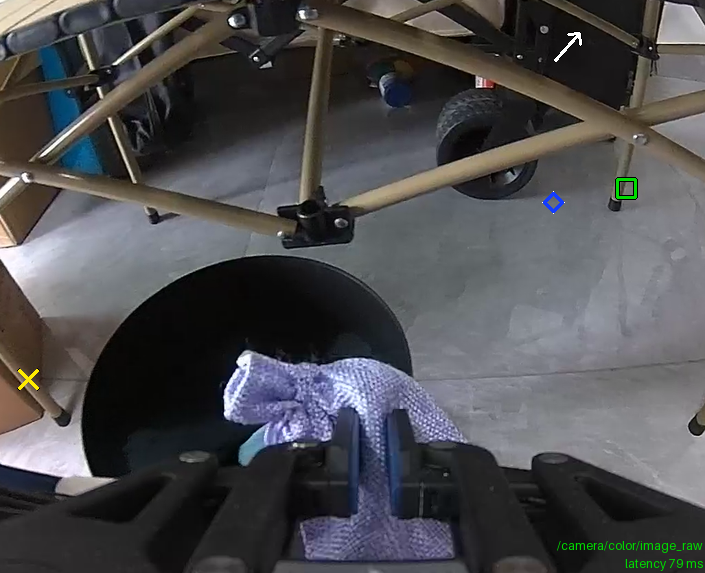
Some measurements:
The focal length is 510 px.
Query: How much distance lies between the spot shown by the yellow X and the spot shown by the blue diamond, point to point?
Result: The vector from the spot shown by the yellow X to the spot shown by the blue diamond has a length of 84.1 centimetres.
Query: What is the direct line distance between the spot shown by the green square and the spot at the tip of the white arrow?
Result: The straight-line distance between the spot shown by the green square and the spot at the tip of the white arrow is 29.4 centimetres.
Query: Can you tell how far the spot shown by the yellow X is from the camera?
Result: The camera depth at the spot shown by the yellow X is 54.2 centimetres.
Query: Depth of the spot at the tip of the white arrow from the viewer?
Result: Relative to the camera, the spot at the tip of the white arrow sits at a depth of 73.7 centimetres.
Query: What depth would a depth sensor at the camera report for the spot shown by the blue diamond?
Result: The spot shown by the blue diamond is at a depth of 81.6 centimetres.
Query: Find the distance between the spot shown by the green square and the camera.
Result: Seen from the camera, the spot shown by the green square lies at a depth of 82.4 centimetres.
